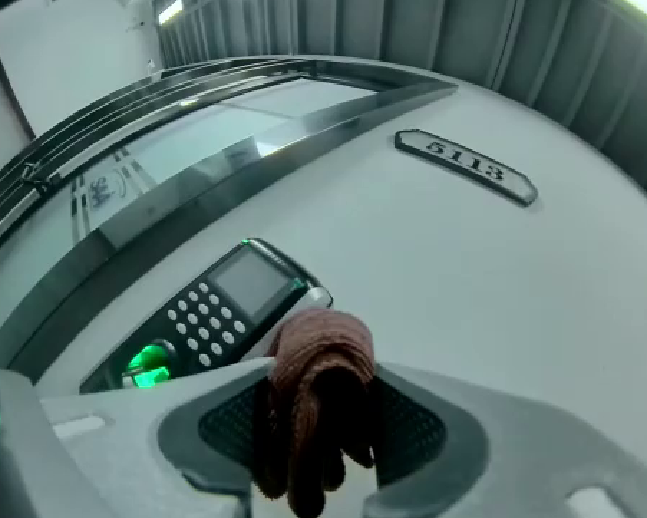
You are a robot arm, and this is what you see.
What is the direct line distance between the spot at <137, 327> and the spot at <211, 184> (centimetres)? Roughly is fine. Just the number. 16
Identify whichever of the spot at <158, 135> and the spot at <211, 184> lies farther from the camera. spot at <158, 135>
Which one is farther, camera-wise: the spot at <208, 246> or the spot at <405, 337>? spot at <208, 246>
